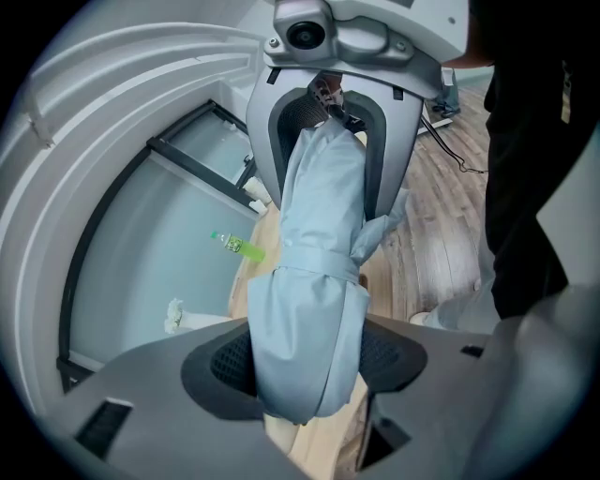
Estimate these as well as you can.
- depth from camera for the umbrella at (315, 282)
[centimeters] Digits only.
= 8.5
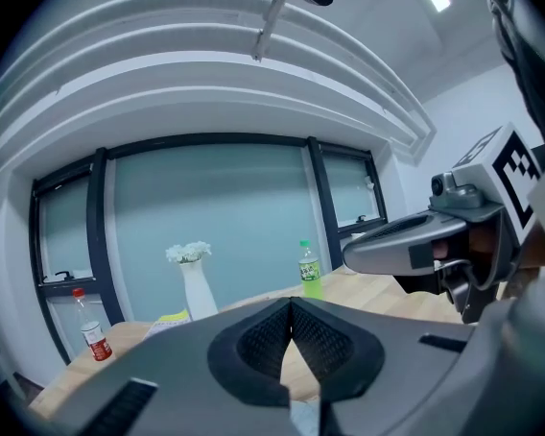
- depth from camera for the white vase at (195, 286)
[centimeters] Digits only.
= 41.8
